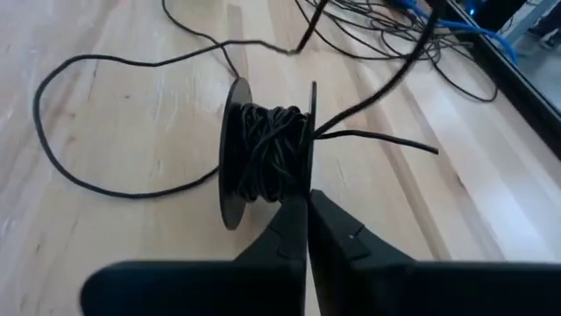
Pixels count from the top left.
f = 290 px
Pixel (442, 202) and the spool at (263, 154): which is further from the camera? Answer in a sentence.
Answer: Pixel (442, 202) is the farther one.
Pixel (46, 75) and pixel (529, 104): which is further from the camera? Answer in a sentence.
Answer: Pixel (529, 104) is the farther one.
Pixel (39, 190) and pixel (303, 230): which is further from the camera? Answer in a sentence.
Answer: Pixel (39, 190) is the farther one.
Pixel (414, 149) and pixel (536, 156): which is further from the camera? Answer in a sentence.
Answer: Pixel (536, 156) is the farther one.
Estimate how far the spool at (263, 154) lies from pixel (39, 190) in the physical scene. Answer in a sentence.
Answer: It comes to 107 mm.
Give the 3D distance separating pixel (536, 156) and pixel (303, 230). Tell me briefly.
Answer: About 307 mm apart.
